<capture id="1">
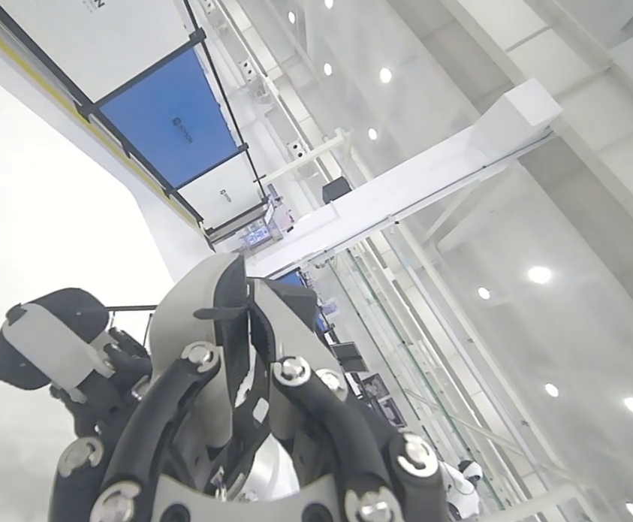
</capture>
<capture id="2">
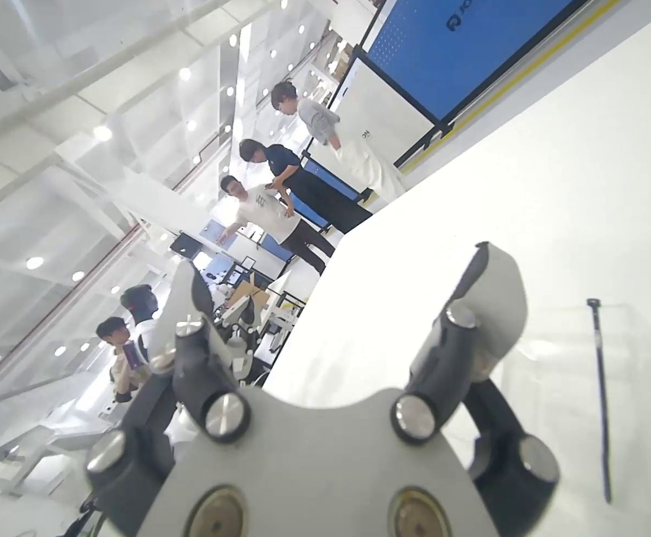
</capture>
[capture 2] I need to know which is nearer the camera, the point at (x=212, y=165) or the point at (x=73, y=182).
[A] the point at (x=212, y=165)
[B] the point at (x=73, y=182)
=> B
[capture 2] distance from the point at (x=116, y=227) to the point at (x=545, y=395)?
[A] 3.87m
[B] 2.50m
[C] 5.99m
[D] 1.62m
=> C
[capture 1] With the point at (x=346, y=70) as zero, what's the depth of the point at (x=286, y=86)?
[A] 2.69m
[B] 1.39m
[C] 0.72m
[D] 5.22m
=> C
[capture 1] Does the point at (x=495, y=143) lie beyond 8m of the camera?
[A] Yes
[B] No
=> B
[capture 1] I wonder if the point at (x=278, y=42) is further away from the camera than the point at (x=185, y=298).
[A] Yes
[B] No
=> A
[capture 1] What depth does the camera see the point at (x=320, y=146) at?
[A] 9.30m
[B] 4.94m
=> B
